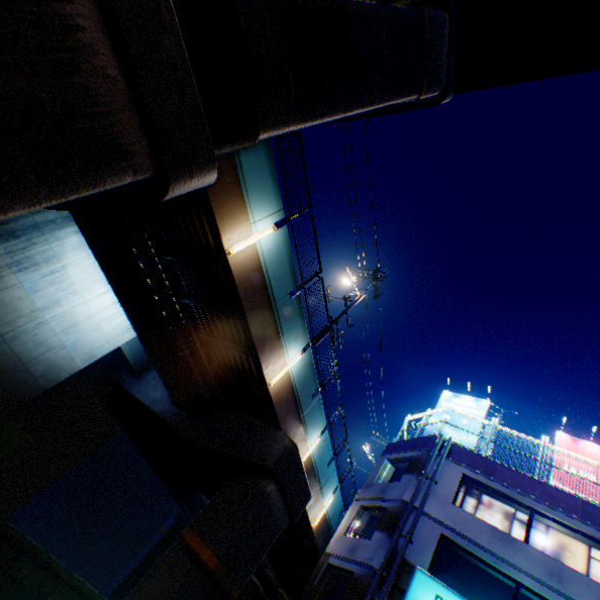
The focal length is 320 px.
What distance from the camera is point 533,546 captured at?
12.3m

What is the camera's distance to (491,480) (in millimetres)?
14465

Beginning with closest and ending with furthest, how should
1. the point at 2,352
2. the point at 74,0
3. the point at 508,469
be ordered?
the point at 74,0, the point at 2,352, the point at 508,469

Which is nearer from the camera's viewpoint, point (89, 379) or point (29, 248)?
point (29, 248)

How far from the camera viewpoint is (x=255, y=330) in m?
10.4

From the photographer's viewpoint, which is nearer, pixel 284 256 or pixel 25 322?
pixel 284 256

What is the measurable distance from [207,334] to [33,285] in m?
7.26

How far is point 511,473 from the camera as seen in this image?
14593mm

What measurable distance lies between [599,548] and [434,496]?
593cm

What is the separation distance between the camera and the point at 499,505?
14089mm

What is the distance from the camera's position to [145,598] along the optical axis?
920cm

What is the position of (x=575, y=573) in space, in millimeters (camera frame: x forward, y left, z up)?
(11348, -9810, -9780)

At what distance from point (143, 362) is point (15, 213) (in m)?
13.6

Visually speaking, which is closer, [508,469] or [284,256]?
[284,256]

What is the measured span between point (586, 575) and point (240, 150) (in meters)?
18.1

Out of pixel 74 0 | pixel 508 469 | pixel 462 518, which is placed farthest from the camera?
pixel 508 469

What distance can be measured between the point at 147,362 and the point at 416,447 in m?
15.0

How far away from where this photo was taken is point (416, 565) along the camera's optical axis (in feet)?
40.4

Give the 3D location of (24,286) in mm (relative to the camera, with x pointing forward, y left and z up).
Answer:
(12615, 10735, 501)

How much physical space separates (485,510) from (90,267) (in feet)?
66.9

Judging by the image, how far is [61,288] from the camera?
534 inches

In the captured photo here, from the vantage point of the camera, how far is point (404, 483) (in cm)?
1521

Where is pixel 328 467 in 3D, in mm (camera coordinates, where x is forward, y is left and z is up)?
(16609, -1470, -8709)
